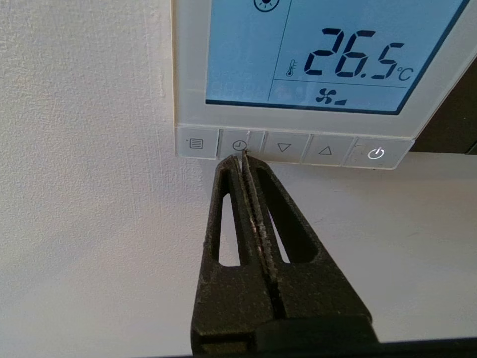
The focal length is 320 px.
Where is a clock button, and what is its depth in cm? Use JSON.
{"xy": [239, 144], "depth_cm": 11.7}
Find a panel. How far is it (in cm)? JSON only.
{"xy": [190, 65], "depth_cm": 9.6}
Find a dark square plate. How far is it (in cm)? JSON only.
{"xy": [468, 115], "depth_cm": 11.2}
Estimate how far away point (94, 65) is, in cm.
11.5
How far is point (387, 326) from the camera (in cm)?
27.4
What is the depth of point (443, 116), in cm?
11.3
